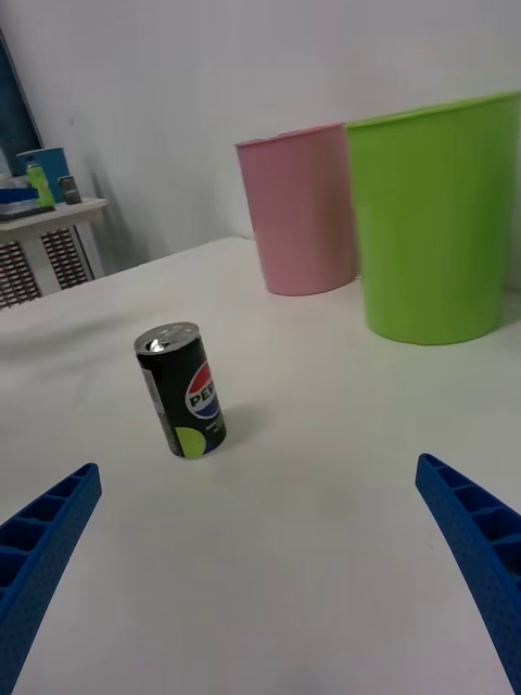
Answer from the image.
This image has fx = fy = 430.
Question: Please determine how far apart pixel (x=152, y=63) and pixel (x=182, y=227) are. Report lengths in m.
Answer: approx. 0.444 m

Question: Is pixel (x=449, y=581) out past 0.5 m from the camera?
Answer: no

Question: Depth ordering question: pixel (x=182, y=227) in front of pixel (x=455, y=119) relative to the camera?
Answer: no

